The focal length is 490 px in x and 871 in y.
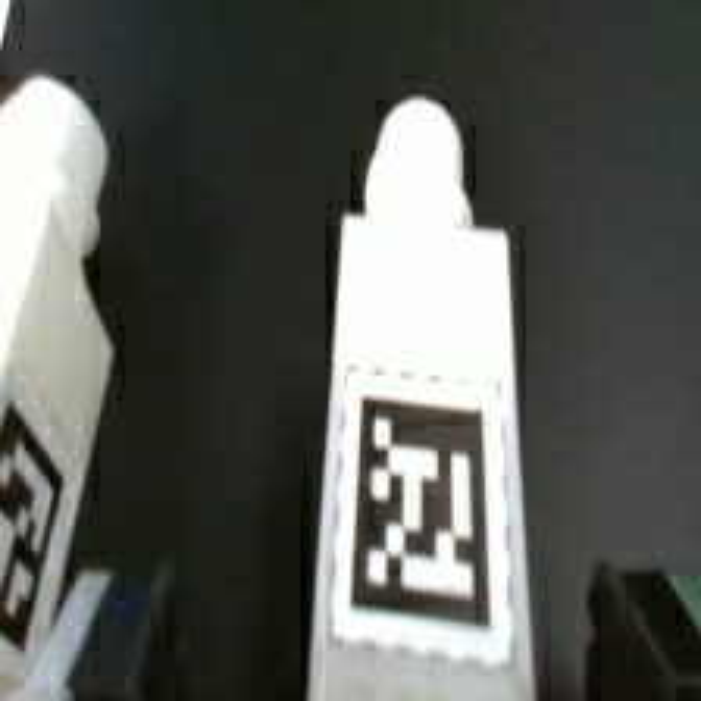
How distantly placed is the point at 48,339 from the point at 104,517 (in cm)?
2.5

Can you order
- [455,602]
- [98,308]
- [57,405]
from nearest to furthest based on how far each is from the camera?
[455,602] → [57,405] → [98,308]

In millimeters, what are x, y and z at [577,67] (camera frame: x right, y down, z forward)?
(68, -48, 151)

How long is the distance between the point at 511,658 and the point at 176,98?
5.03 inches

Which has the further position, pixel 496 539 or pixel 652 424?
pixel 652 424

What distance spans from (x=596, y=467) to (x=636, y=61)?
0.084 m

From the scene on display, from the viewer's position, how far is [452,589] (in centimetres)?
7.2

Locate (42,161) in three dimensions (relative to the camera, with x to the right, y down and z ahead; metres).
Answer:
(-0.067, -0.022, 0.106)

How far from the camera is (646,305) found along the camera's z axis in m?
0.124

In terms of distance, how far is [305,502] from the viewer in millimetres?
108

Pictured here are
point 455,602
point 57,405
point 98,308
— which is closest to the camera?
point 455,602

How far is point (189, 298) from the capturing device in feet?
0.410

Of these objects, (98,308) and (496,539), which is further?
(98,308)

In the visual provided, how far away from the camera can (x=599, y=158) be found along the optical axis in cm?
13.9

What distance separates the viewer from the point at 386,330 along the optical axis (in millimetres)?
86

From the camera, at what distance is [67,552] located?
10.4 cm

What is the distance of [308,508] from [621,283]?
0.279 feet

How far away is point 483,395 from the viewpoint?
8.2 centimetres

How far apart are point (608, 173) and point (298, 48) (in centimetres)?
9.3

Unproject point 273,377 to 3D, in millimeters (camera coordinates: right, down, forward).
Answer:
(-19, 4, 118)

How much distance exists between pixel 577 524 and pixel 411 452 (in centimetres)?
4.9

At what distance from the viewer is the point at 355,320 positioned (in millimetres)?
86
